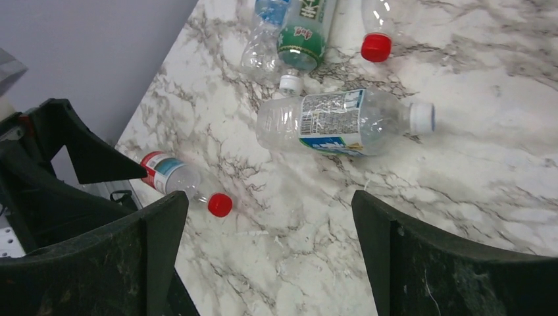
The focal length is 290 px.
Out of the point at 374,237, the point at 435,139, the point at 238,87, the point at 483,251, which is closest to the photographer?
the point at 483,251

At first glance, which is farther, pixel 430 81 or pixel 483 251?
pixel 430 81

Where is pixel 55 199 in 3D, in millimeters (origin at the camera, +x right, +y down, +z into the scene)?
(-188, 33, 235)

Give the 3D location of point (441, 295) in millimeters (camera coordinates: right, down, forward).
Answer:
(38, 32, 67)

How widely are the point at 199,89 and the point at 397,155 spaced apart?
0.38 m

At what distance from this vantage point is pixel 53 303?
6.2 centimetres

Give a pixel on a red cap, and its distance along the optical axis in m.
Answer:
(220, 205), 0.391 m

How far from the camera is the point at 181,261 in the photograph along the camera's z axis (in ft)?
1.53

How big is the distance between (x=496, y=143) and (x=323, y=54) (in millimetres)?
219

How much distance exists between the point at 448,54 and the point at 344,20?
0.15 meters

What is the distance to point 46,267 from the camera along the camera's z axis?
6.0 centimetres

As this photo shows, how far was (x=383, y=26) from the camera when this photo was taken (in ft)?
1.02

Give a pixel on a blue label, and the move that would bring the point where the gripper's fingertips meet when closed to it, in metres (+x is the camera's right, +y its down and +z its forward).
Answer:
(339, 122), offset (0.065, -0.056, 0.138)

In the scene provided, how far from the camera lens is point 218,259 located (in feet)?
1.39

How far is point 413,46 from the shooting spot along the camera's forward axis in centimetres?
32.7

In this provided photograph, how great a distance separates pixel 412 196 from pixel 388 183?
2.8 cm

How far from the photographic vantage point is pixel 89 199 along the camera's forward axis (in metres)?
0.25

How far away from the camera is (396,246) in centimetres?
9.3

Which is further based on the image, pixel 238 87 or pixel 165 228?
pixel 238 87
